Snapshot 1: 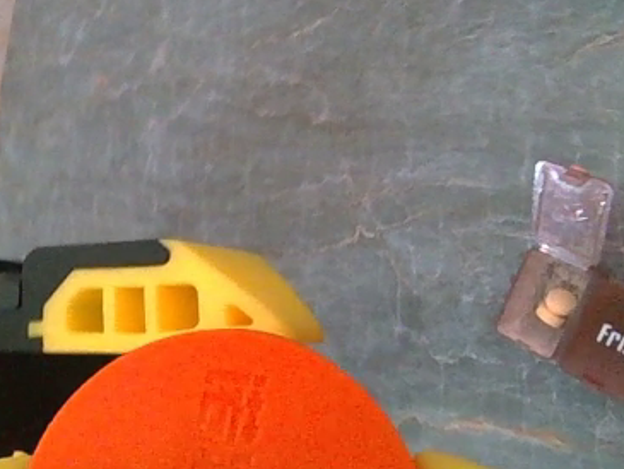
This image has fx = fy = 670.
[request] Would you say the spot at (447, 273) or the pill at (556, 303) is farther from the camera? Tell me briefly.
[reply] The spot at (447, 273), by depth.
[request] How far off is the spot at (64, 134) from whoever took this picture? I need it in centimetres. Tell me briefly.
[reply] It's roughly 53.9 cm from the lens.
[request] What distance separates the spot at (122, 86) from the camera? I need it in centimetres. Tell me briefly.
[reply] The spot at (122, 86) sits about 48.7 cm away.
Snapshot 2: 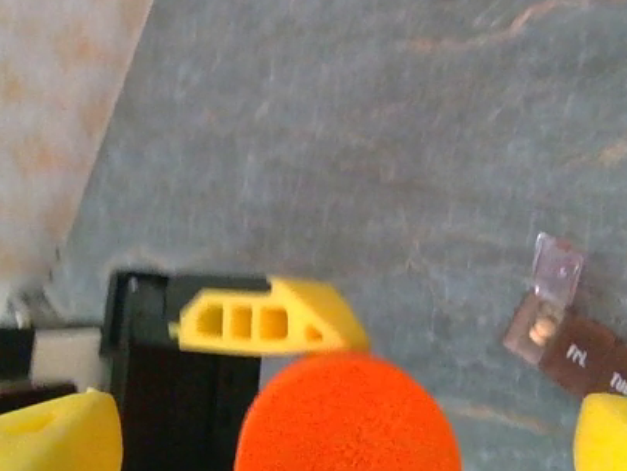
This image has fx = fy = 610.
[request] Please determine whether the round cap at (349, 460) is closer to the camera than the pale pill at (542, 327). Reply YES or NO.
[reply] YES
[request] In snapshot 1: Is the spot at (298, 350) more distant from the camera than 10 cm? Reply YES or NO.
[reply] NO
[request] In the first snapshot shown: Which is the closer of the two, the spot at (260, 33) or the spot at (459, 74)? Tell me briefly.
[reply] The spot at (459, 74), it seems.
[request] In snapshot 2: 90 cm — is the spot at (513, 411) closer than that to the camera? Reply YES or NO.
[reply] YES
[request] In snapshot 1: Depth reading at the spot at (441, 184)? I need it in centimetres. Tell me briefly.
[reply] It's roughly 32.2 cm from the lens.
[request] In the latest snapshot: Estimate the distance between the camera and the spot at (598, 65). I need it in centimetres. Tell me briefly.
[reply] Roughly 35.6 cm from the viewpoint.
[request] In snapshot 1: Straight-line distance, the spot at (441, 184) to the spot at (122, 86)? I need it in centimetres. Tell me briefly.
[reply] That's roughly 27.4 cm.
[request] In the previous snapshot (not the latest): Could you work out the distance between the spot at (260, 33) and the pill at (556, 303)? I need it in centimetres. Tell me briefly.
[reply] 23.3 cm
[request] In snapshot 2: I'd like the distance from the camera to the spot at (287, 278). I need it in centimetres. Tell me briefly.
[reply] Roughly 50.0 cm from the viewpoint.
